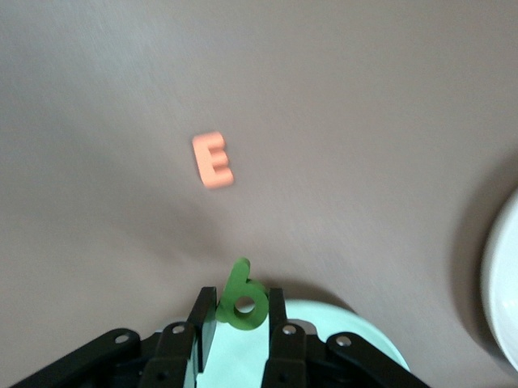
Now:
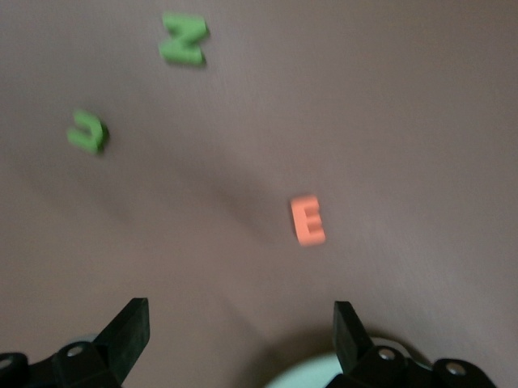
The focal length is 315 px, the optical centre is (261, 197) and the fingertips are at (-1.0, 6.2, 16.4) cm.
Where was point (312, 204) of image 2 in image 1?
[216, 141]
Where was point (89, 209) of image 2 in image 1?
out of view
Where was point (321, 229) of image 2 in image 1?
[228, 168]
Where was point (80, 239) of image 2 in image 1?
out of view
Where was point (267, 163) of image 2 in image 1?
[164, 100]
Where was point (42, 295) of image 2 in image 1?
out of view
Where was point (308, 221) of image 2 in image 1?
[213, 160]
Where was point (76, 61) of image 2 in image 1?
out of view
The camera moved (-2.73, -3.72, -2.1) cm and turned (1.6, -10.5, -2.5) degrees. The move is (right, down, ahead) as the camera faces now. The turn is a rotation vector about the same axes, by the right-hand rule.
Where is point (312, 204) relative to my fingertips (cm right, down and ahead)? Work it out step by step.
In image 1: (216, 141)
Lens distortion: small
Corrected for the turn = (216, 141) rotated by (-1.6, 10.5, 2.5) degrees = (276, 150)
Shift in y = 150 - 204 = -54 px
Pixels from centre = 150 - 197 = -47 px
Depth = (focal length * move down - pixels from centre * move ahead) / shift = (315 * (-3.72) - (-47) * (-2.1)) / (-54) = (-1171.8 - 98.7) / (-54) = -1270.5 / (-54) = 23.5 cm
Right of the camera = (x - centre x) * depth / focal length = (312 - 261) * 23.5 / 315 = 3.8 cm
Down from the camera = (y - centre y) * depth / focal length = (204 - 197) * 23.5 / 315 = 0.5 cm
From the fingertips = (right, down, depth) - fingertips = (3.8, 0.5, 23.5) - (-1.0, 6.2, 16.4) = (4.8, -5.7, 7.1) cm
Between the fingers? no
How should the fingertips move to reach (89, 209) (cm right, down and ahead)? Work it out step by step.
In image 1: out of view, so can't triangulate
Depth by eye: about 24.3 cm
Right of the camera: about -13.4 cm
Down from the camera: about 1.0 cm
From the fingertips = (right, down, depth) - fingertips = (-13.4, 1.0, 24.3) - (-1.0, 6.2, 16.4) = (-12.4, -5.2, 7.9) cm
Between the fingers? no
